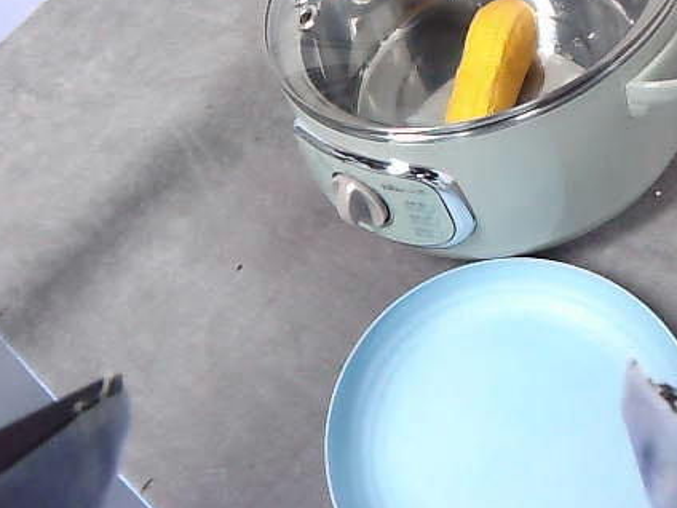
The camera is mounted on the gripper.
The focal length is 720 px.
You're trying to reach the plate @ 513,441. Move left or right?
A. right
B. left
A

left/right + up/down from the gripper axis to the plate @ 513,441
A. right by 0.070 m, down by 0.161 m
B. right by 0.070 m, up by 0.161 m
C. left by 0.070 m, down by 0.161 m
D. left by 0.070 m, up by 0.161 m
A

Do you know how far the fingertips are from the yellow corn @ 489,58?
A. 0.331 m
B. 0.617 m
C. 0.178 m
A

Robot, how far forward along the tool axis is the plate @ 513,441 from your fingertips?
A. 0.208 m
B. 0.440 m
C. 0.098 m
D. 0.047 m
A

